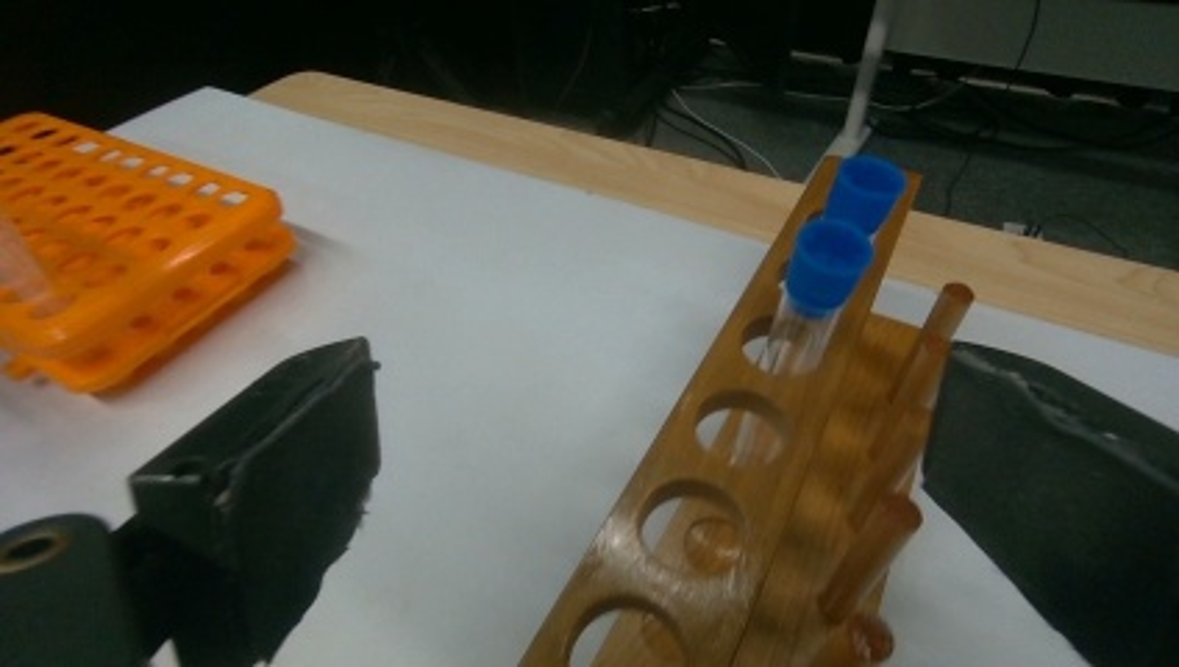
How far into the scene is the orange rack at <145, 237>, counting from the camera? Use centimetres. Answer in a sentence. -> The camera sees the orange rack at <145, 237> at a depth of 28.8 cm.
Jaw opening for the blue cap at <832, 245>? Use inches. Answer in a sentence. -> Width-wise, the blue cap at <832, 245> comes in at 0.5 in.
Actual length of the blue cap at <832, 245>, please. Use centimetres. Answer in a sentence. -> The longest measurement of the blue cap at <832, 245> is around 2.2 cm.
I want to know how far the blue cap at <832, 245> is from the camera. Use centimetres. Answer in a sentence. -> The blue cap at <832, 245> has a depth from the camera of 13.4 cm.
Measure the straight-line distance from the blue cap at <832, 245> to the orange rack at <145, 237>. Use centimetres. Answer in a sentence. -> The direct distance between the blue cap at <832, 245> and the orange rack at <145, 237> works out to 30.9 cm.
